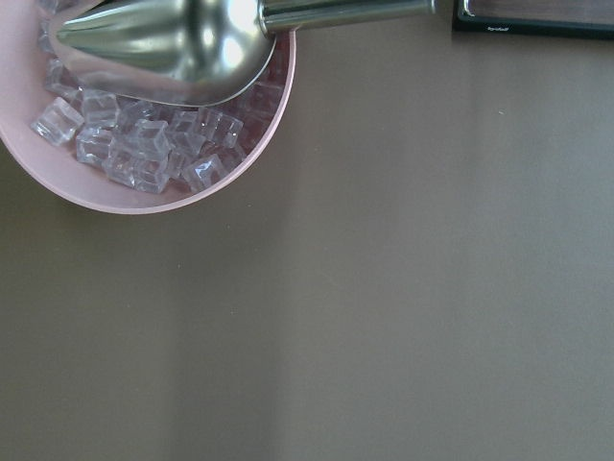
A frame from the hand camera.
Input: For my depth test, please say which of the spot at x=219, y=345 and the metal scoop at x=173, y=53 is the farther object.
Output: the spot at x=219, y=345
